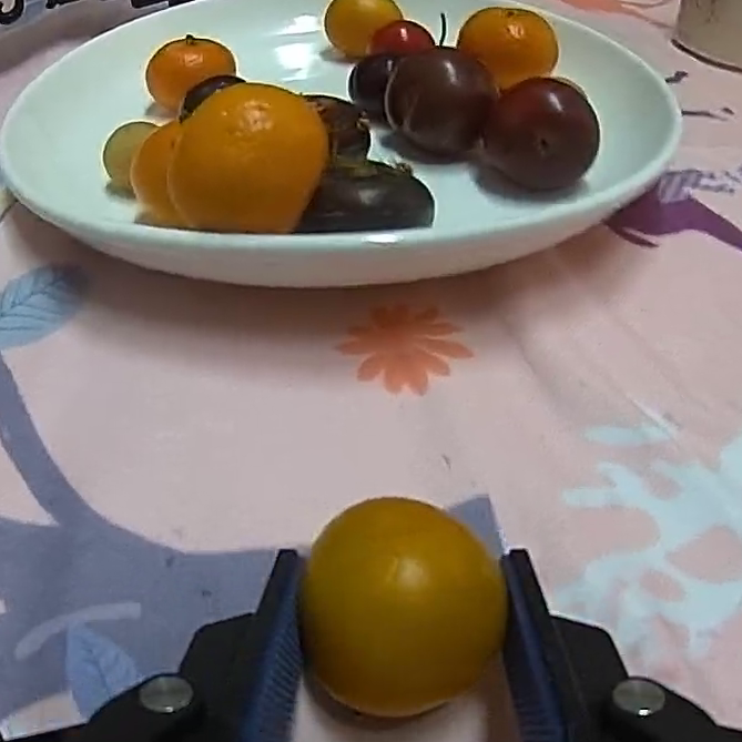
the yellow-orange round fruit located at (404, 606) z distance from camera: 10 centimeters
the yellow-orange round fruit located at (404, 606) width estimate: 3 centimeters
